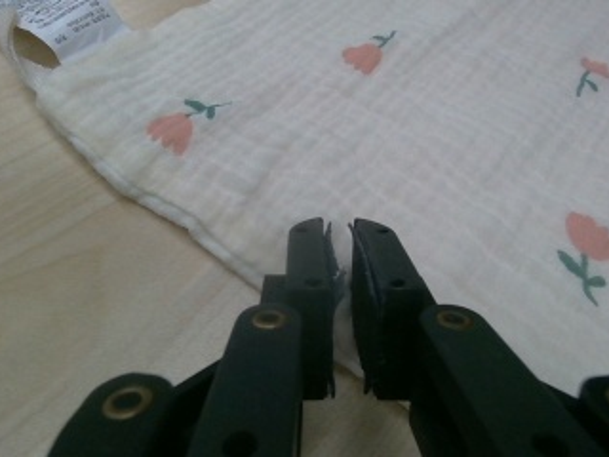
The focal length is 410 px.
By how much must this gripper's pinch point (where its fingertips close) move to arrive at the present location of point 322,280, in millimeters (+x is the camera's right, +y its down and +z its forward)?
(-5, 2, -38)

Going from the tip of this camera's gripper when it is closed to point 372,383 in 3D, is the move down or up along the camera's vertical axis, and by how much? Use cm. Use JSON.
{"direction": "down", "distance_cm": 2.3}

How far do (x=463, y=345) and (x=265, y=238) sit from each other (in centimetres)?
5.5

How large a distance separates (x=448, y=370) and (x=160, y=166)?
10.2 cm

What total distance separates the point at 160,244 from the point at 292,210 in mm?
40

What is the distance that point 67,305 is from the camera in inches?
4.20

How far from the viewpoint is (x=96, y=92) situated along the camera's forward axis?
14.0 cm

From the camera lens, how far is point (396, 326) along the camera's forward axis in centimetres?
7.3

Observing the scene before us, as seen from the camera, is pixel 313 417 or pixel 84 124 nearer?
pixel 313 417

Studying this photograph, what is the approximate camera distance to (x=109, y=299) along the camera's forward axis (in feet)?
0.356

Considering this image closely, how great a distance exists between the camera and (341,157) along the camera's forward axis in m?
0.126

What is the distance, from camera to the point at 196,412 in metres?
0.062

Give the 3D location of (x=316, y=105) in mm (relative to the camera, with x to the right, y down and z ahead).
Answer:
(4, -43, 145)

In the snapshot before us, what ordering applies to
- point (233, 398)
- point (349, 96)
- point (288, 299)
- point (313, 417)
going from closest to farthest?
point (233, 398) → point (288, 299) → point (313, 417) → point (349, 96)

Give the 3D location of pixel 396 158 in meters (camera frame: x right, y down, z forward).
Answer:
(0.028, -0.021, 0.125)

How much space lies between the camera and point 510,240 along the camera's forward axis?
4.28 inches

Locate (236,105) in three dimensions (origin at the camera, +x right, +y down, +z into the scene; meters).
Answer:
(-0.023, -0.042, 0.142)

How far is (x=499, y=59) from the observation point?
167mm

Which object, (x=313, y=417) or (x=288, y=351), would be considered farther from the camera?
(x=313, y=417)

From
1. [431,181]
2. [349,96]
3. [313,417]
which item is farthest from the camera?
[349,96]

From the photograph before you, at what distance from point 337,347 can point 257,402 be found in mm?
39

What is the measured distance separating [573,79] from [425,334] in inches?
6.25

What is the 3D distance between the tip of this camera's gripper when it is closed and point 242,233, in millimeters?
26

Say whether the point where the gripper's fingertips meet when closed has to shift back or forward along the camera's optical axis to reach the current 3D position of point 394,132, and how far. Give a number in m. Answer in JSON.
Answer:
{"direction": "forward", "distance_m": 0.023}

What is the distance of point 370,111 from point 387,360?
96mm

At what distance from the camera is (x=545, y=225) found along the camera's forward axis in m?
0.114

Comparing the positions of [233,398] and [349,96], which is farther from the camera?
[349,96]
